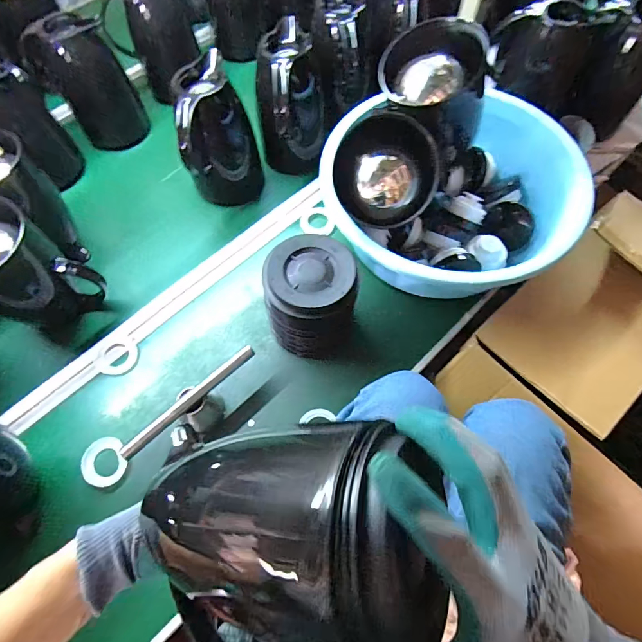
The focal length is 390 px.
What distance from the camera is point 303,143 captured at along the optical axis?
71.1cm

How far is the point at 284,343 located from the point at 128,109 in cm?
57.8

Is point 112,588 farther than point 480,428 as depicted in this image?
No

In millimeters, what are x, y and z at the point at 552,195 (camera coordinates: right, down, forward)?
(355, -193, 605)

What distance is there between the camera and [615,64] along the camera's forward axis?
663mm

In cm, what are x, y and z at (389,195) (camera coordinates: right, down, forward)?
(8.8, -16.2, 50.7)

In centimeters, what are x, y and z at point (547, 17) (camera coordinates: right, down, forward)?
(35.8, -47.9, 62.1)

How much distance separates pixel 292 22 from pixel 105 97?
0.377 metres

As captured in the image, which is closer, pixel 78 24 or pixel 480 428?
pixel 480 428

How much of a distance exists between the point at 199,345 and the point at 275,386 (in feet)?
0.437

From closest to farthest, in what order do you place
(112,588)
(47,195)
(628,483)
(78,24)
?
1. (112,588)
2. (628,483)
3. (47,195)
4. (78,24)

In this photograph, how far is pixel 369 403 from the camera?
0.461 metres

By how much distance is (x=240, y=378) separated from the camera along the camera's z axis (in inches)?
22.87

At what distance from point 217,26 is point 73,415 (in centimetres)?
85.3

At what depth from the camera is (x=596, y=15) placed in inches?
24.57

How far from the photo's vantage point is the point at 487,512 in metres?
0.202

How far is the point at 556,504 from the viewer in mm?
387

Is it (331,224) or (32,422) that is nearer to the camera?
(32,422)

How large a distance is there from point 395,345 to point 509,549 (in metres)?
0.416

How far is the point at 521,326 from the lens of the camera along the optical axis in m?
0.577

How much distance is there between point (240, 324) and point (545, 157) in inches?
21.37

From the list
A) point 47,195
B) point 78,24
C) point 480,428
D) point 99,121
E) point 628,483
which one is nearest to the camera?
point 480,428

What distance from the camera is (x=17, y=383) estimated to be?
614 mm
